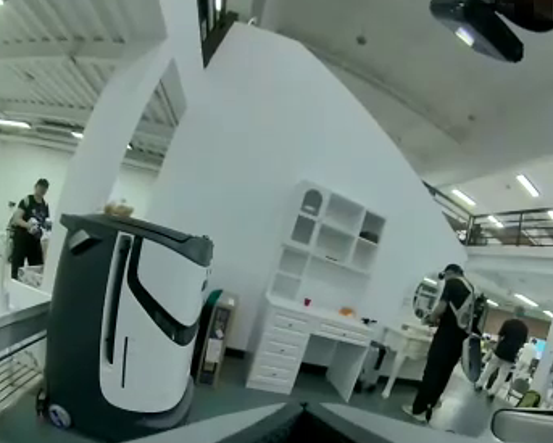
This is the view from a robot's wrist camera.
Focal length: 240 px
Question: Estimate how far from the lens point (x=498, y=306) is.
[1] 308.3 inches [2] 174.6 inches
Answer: 2

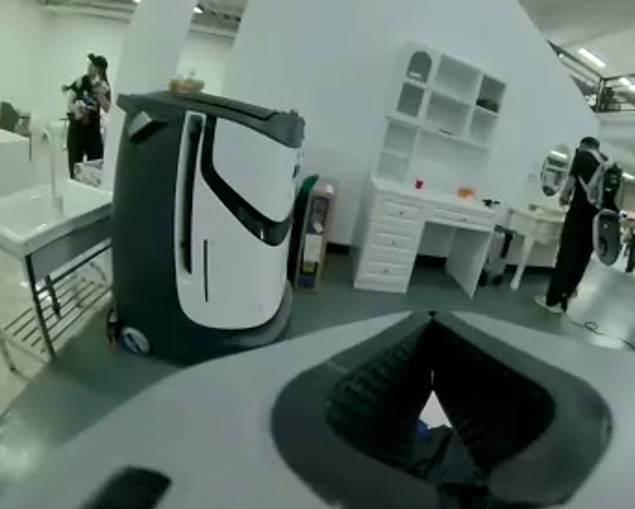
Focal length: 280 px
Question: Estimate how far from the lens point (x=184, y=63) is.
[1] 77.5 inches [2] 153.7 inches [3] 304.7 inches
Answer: 2

